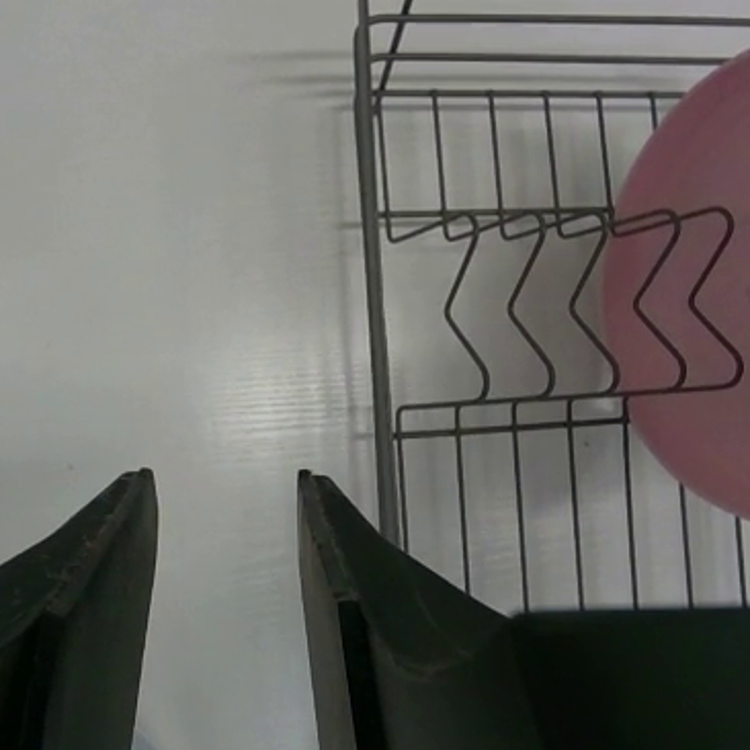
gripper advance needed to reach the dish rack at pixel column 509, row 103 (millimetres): 309
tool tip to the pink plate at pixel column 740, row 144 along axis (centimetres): 22.0
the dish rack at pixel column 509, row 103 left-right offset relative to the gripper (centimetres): right: 14.2
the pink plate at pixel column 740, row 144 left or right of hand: right
